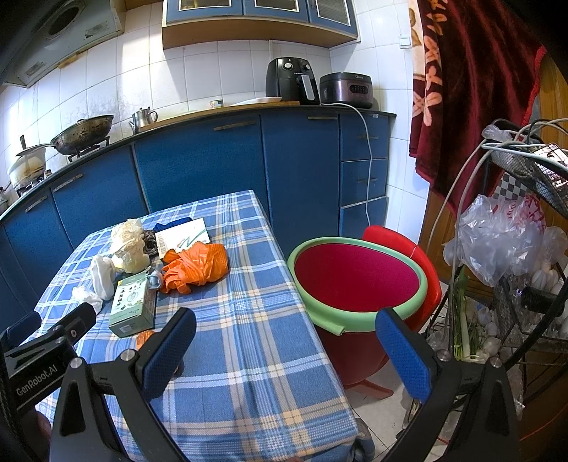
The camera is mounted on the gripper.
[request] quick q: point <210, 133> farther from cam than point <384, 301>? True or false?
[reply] True.
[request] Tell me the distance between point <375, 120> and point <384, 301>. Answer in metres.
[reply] 0.961 m.
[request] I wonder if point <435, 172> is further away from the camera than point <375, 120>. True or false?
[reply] False.
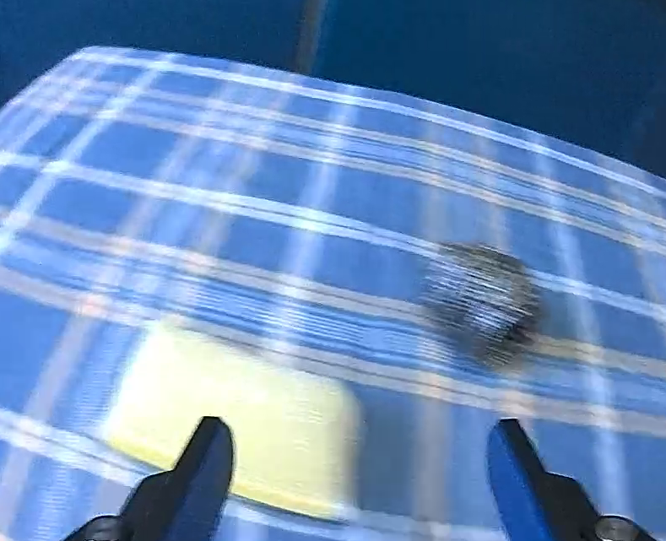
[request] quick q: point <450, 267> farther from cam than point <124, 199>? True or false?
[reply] False.
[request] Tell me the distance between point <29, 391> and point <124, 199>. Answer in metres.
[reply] 0.122 m.
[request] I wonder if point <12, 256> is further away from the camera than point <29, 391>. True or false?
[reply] True.
